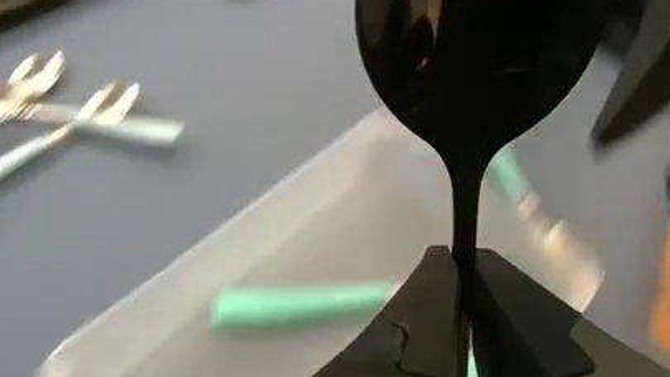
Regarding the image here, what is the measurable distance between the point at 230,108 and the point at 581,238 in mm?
302

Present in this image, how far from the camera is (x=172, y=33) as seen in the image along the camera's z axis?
0.487 m

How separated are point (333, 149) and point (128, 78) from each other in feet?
0.565

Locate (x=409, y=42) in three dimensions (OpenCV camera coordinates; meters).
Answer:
(0.013, -0.025, 0.090)

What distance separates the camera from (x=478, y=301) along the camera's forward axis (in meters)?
0.086

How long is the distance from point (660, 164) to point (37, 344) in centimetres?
50.7

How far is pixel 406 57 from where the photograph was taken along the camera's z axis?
9.1 cm

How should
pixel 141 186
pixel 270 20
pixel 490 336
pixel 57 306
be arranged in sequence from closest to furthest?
pixel 490 336
pixel 57 306
pixel 141 186
pixel 270 20

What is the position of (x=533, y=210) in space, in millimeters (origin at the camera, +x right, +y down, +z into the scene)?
(161, 18, 416)

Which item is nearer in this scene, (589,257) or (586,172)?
(589,257)

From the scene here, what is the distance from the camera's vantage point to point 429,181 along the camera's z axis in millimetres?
424

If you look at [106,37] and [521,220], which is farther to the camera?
[106,37]

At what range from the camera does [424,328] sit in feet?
0.229

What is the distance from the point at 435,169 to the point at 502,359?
1.194 ft

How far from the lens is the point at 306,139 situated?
1.436 ft

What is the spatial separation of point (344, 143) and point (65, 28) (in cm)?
25.3

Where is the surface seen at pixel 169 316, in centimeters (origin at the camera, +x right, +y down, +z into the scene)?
(-9.5, 7.5, 33.4)

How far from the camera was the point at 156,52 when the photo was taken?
47.2 centimetres

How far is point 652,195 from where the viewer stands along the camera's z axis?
17.52 inches

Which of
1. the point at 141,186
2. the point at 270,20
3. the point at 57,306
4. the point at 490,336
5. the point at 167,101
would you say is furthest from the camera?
the point at 270,20

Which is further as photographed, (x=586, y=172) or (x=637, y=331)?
(x=586, y=172)

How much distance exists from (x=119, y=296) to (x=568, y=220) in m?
0.330

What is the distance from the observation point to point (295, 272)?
1.209ft
